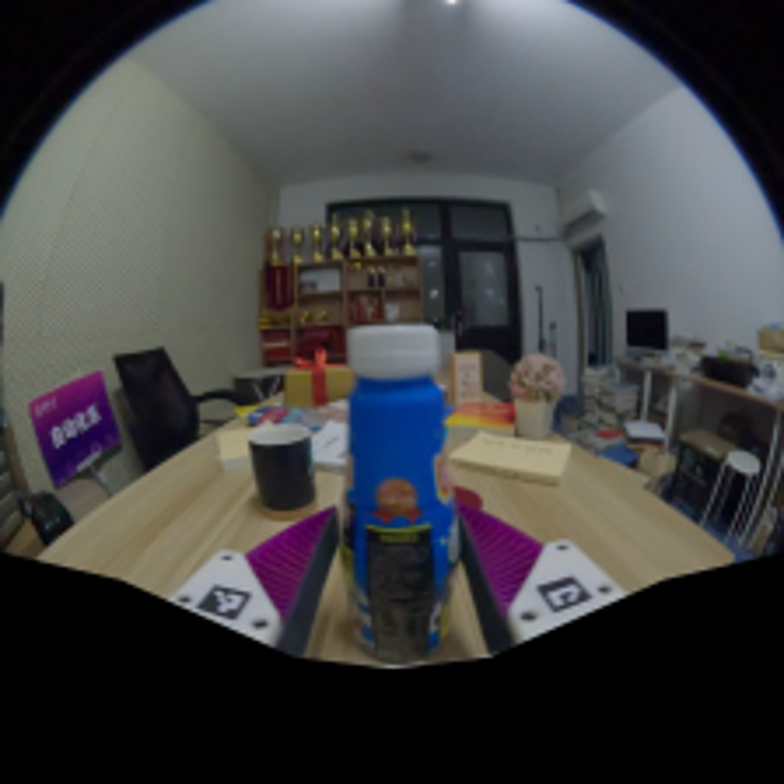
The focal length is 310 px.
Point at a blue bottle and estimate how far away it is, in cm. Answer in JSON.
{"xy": [397, 544], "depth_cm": 11.9}
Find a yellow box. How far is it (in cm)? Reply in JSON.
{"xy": [299, 386], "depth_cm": 85.3}
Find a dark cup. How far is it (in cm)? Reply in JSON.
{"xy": [281, 456], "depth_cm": 32.6}
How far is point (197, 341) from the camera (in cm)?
201.2
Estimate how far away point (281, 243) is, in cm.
315.8
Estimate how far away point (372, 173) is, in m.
3.113
